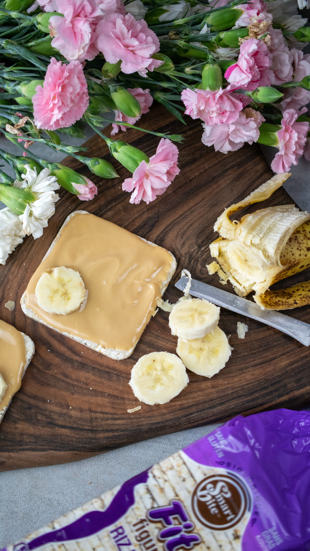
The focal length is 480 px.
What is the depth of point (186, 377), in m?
0.304
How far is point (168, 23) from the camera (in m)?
0.278
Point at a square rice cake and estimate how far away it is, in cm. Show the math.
Position in the image: (105, 283)
Edge pixels: (95, 216), (115, 359)
Apparent span = √((115 - 95)² + (359 - 216)²) = 144 px
Actual span ≈ 9.7 cm
Distance = focal length · actual span / apparent span = 480 · 9.7 / 144 = 32.3 cm
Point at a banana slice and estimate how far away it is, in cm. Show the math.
Position in the image: (158, 378)
Edge pixels: (132, 389), (184, 366)
Apparent span = √((184 - 132)² + (389 - 366)²) = 57 px
Actual span ≈ 3.6 cm
Distance = focal length · actual span / apparent span = 480 · 3.6 / 57 = 30.3 cm
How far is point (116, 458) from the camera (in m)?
0.330
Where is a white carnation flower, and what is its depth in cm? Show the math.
Position in the image: (41, 202)
Edge pixels: (35, 238), (43, 168)
Apparent span = √((43 - 35)² + (238 - 168)²) = 70 px
Actual span ≈ 4.2 cm
Distance = focal length · actual span / apparent span = 480 · 4.2 / 70 = 28.8 cm
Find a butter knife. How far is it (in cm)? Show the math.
Position in the image: (248, 309)
Edge pixels: (179, 280), (309, 334)
Apparent span = √((309 - 179)² + (334 - 280)²) = 141 px
Actual span ≈ 9.3 cm
Distance = focal length · actual span / apparent span = 480 · 9.3 / 141 = 31.7 cm
